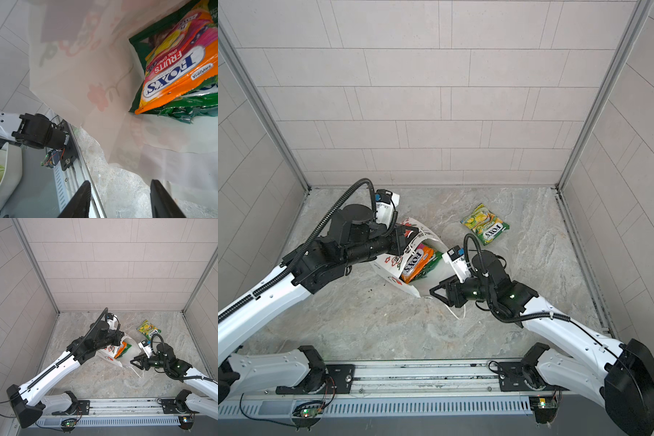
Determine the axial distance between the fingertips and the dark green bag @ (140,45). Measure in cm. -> 25.3
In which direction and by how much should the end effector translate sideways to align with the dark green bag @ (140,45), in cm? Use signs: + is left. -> -5.0
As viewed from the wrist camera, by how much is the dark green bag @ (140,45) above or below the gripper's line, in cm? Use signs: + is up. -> 9.9
